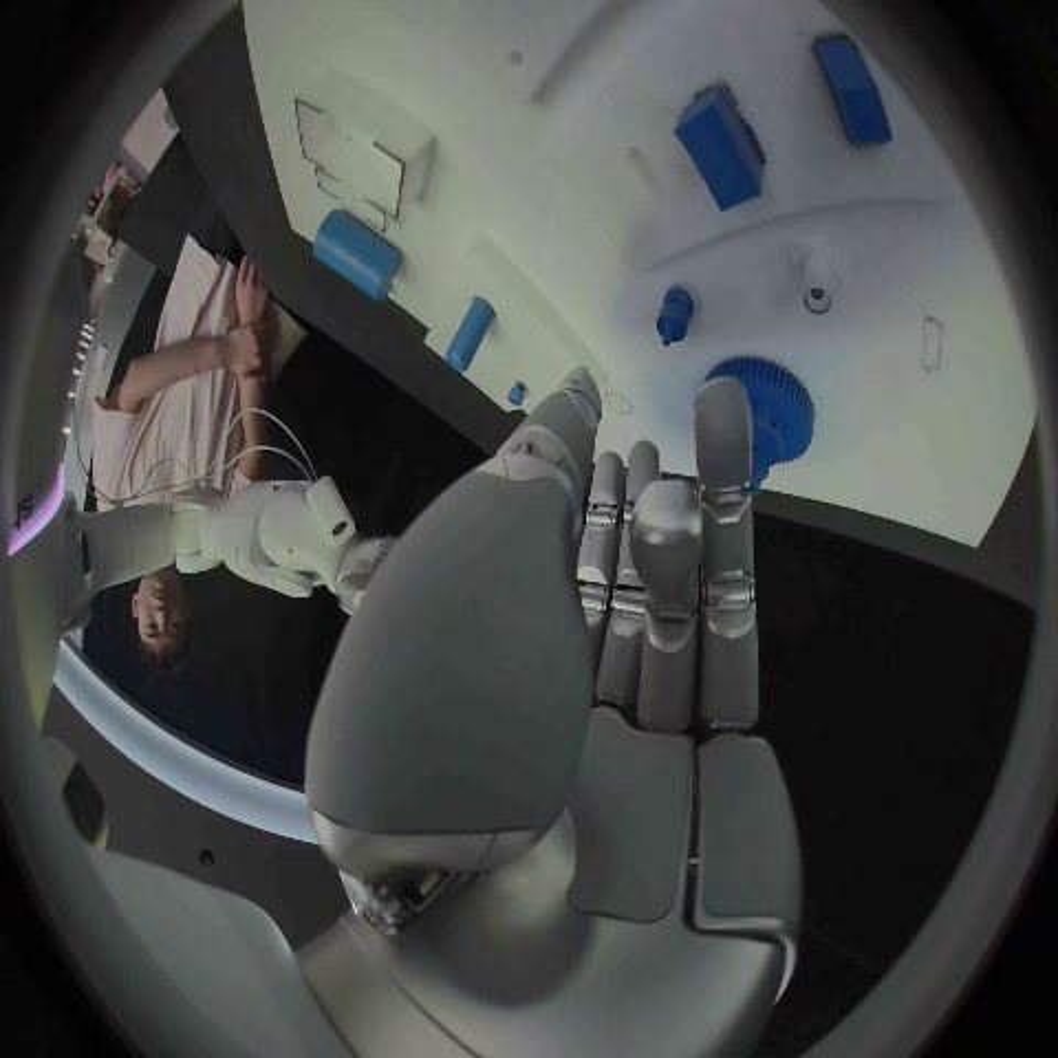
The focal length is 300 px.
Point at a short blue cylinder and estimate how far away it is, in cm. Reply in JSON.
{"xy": [479, 318], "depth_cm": 16.7}
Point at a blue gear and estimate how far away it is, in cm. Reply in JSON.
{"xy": [783, 417], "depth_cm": 11.0}
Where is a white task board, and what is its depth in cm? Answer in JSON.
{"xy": [583, 219], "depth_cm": 9.9}
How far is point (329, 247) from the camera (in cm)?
14.0
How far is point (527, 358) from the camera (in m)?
0.207
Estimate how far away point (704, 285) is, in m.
0.098
